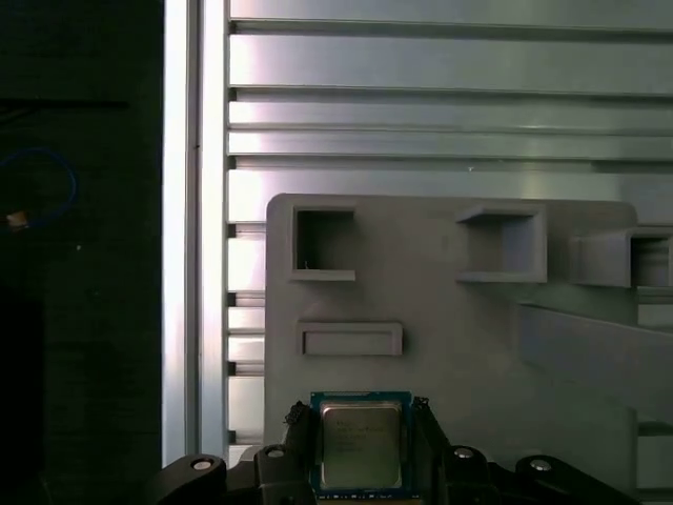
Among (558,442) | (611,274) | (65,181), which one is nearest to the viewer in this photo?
(611,274)

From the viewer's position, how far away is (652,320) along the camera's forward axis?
250 millimetres

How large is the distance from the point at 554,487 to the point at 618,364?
0.271ft

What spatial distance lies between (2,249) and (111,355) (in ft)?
1.28

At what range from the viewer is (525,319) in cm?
22.9

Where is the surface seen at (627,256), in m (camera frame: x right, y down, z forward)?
(0.143, -0.001, 0.202)

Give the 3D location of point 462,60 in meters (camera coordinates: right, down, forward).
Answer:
(0.075, -0.118, 0.247)

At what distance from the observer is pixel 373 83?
0.24 metres

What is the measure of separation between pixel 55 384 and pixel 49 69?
817 millimetres

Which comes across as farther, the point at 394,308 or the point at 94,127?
the point at 94,127

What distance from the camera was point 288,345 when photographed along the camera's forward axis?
233 millimetres

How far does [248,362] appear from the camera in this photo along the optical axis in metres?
0.24

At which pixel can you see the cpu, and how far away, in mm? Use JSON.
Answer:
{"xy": [361, 448], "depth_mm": 143}

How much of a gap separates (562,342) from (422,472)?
107 mm

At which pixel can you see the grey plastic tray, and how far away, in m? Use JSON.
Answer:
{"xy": [473, 347], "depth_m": 0.238}

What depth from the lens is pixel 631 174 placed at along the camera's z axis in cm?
25.0

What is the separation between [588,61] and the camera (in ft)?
0.82

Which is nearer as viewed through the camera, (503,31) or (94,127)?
(503,31)

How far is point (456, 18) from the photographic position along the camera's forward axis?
247 mm
